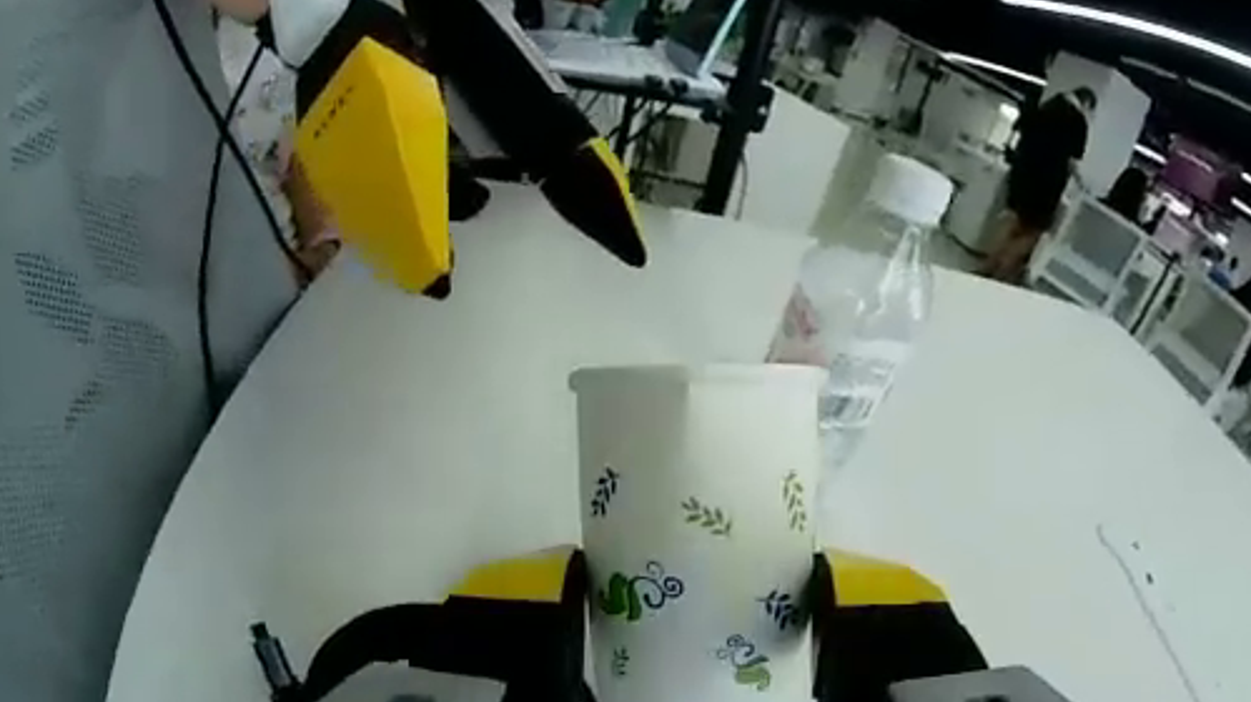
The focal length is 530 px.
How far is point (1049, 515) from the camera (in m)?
0.30
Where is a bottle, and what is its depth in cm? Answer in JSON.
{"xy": [856, 314], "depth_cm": 20.4}
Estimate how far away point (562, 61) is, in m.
0.46
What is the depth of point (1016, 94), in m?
4.06
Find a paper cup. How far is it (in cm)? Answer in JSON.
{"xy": [700, 457], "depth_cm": 9.3}
